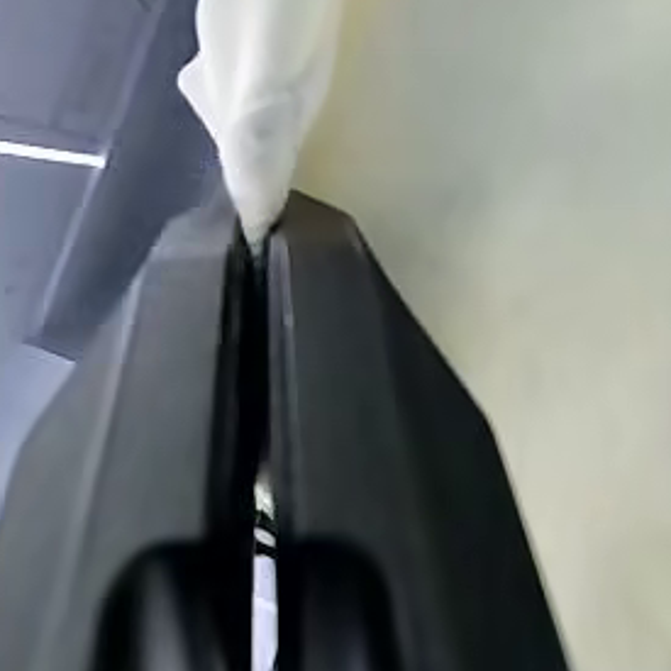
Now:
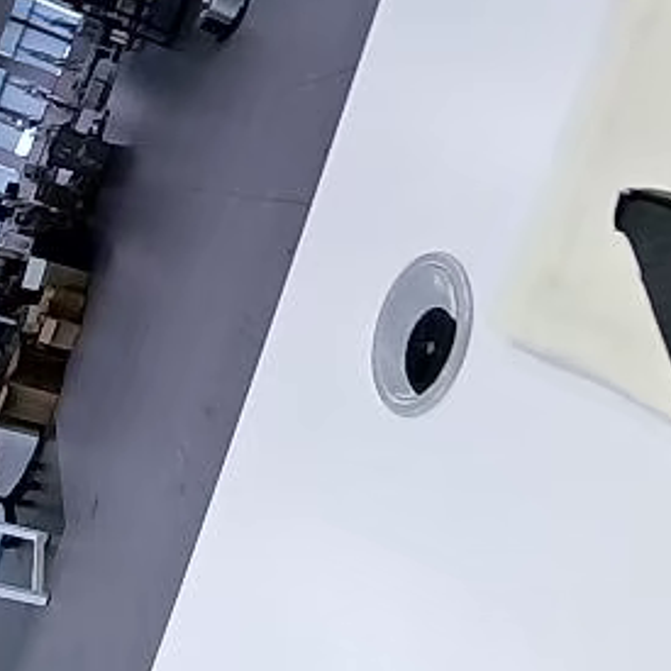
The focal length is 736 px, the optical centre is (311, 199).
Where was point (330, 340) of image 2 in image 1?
out of view
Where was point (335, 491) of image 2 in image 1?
out of view
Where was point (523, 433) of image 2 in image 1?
out of view
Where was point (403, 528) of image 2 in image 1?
out of view
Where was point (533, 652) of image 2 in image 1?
out of view
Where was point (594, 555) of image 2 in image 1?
out of view
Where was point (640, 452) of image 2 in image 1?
out of view
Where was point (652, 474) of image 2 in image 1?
out of view
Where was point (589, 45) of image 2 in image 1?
out of view
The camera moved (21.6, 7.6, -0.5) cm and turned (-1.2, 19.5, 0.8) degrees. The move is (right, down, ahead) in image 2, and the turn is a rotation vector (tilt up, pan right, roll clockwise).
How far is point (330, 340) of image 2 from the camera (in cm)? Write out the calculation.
Same point in image 1: out of view, so can't triangulate
Estimated depth: about 37.6 cm
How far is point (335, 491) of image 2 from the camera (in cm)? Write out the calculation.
Same point in image 1: out of view, so can't triangulate
Estimated depth: about 31.6 cm
